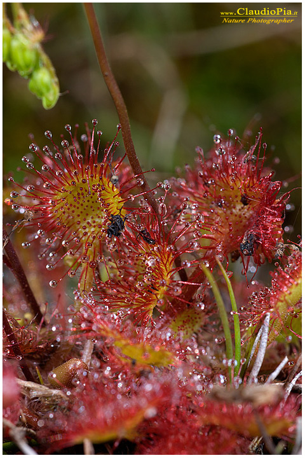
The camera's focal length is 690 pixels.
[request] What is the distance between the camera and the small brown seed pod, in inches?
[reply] 2.6 inches.
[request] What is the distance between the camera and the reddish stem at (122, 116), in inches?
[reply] 2.7 inches.
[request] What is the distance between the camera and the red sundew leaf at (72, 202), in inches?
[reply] 2.8 inches.
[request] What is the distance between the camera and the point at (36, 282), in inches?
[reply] 3.6 inches.
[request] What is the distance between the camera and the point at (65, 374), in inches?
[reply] 2.6 inches.
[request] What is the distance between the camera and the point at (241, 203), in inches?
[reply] 2.9 inches.
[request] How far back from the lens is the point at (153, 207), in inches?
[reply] 2.8 inches.
